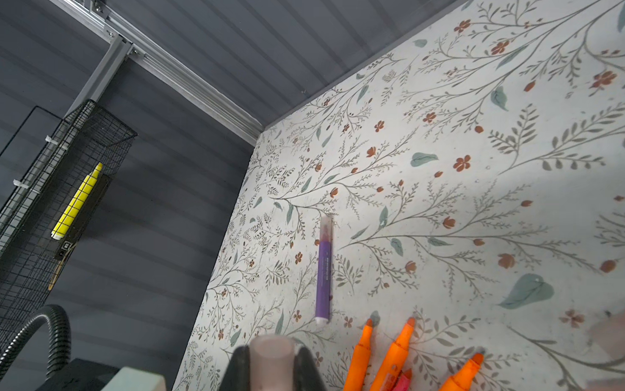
From the camera's viewpoint, the farther of the surface at (x=383, y=357) and the surface at (x=520, y=333) is the surface at (x=383, y=357).
Of the surface at (x=424, y=8) and the surface at (x=588, y=52), the camera is closer to the surface at (x=588, y=52).
As for the surface at (x=222, y=10) and the surface at (x=280, y=390), the farther away is the surface at (x=222, y=10).
The surface at (x=407, y=37) lies at roughly 0.474 m from the camera.
The distance from the surface at (x=383, y=357) to the surface at (x=280, y=390) is 0.234 m.
The vector from the surface at (x=520, y=333) to the surface at (x=424, y=8) has a length of 0.427 m.
